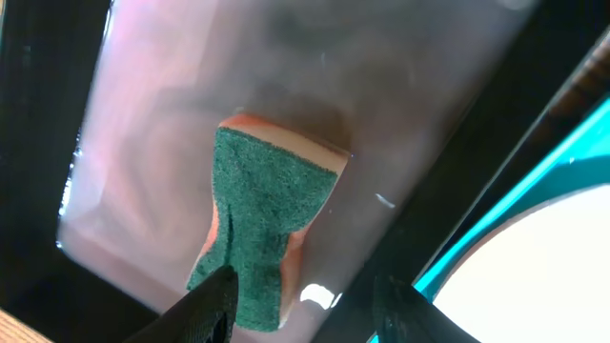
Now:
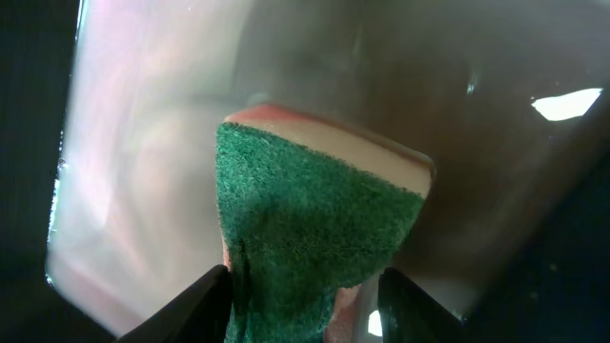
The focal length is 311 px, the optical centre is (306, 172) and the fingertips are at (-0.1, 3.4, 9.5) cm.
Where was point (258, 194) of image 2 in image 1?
[241, 172]
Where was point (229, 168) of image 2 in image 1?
[222, 155]
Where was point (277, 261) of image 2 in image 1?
[252, 213]
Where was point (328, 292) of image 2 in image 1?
[283, 235]
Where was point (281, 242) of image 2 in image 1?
[254, 201]
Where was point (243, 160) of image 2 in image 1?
[232, 150]
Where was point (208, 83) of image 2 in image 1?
[200, 95]
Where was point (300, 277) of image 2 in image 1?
[266, 221]
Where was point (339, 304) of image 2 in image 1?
[290, 246]
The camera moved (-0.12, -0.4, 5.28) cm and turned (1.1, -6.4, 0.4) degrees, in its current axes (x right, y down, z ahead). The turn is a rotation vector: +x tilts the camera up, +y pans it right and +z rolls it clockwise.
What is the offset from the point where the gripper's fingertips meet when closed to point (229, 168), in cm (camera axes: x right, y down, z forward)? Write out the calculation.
In image 1: (222, 155)
Lens distortion: small
Corrected for the turn = (222, 155) rotated by (-1.1, 6.4, -0.4) degrees = (258, 162)
Shift in x = 258 − 229 = 29 px
Pixels from centre = 258 − 306 = -48 px
Depth = (focal length × move right − pixels from centre × move ahead) ÷ shift = (311 × (-0.12) − (-48) × 5.28) ÷ 29 = (-37.32 − (-253.44)) ÷ 29 = 216.12 ÷ 29 = 7.5 cm
Right of the camera = (x − centre x) × depth ÷ focal length = (229 − 306) × 7.5 ÷ 311 = -1.9 cm
Down from the camera = (y − centre y) × depth ÷ focal length = (168 − 172) × 7.5 ÷ 311 = -0.1 cm
Offset = (right, down, depth) − fingertips = (-1.9, -0.1, 7.5) − (-0.1, 3.4, 9.5) = (-1.8, -3.5, -2.0) cm
Between the fingers? no
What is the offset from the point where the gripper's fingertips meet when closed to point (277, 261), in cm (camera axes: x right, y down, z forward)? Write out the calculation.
In image 1: (252, 213)
Lens distortion: small
Corrected for the turn = (252, 213) rotated by (-1.1, 6.4, -0.4) degrees = (287, 219)
Shift in y = 219 − 261 = -42 px
Pixels from centre = 219 − 172 = 47 px
Depth = (focal length × move down − pixels from centre × move ahead) ÷ shift = (311 × (-0.4) − 47 × 5.28) ÷ (-42) = (-124.4 − 248.16) ÷ (-42) = -372.56 ÷ (-42) = 8.9 cm
Right of the camera = (x − centre x) × depth ÷ focal length = (277 − 306) × 8.9 ÷ 311 = -0.8 cm
Down from the camera = (y − centre y) × depth ÷ focal length = (261 − 172) × 8.9 ÷ 311 = 2.5 cm
Offset = (right, down, depth) − fingertips = (-0.8, 2.5, 8.9) − (-0.1, 3.4, 9.5) = (-0.7, -0.9, -0.6) cm
Between the fingers? maybe
